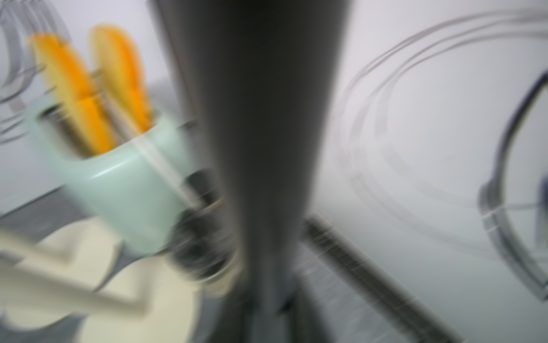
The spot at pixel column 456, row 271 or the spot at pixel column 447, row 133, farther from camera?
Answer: spot at pixel column 456, row 271
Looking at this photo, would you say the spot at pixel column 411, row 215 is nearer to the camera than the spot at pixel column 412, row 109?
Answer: no
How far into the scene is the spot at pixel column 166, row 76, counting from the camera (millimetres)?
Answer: 436
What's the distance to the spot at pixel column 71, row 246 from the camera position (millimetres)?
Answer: 297
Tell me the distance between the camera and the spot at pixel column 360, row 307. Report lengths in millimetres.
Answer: 243
